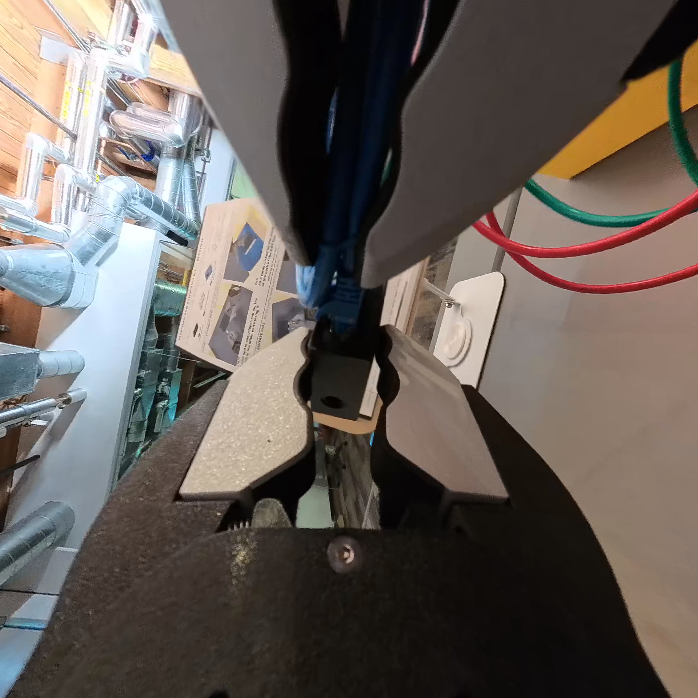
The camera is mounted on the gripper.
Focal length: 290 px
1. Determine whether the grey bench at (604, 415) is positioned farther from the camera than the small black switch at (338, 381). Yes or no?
yes
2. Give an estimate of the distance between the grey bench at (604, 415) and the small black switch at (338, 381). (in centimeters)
The distance is about 26.2 cm.
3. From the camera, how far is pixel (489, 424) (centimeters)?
7.9 cm from the camera.
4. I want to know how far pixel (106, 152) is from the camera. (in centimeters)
306.6 cm, roughly.
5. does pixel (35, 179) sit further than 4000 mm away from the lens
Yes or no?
no
